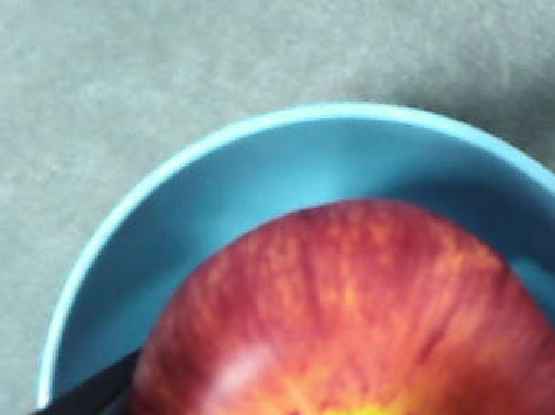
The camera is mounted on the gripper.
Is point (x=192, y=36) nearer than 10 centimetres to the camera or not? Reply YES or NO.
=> NO.
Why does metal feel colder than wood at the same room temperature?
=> Metal conducts heat away from your skin faster than wood does.
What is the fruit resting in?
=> The fruit is in a round dish with raised sides.
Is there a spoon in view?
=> No, there is no spoon in view.
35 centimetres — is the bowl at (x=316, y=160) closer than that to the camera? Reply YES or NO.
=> YES.
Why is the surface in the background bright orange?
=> The background surface is actually grey, not bright orange.
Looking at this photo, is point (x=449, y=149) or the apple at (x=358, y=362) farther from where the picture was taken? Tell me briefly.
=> My answer is point (x=449, y=149).
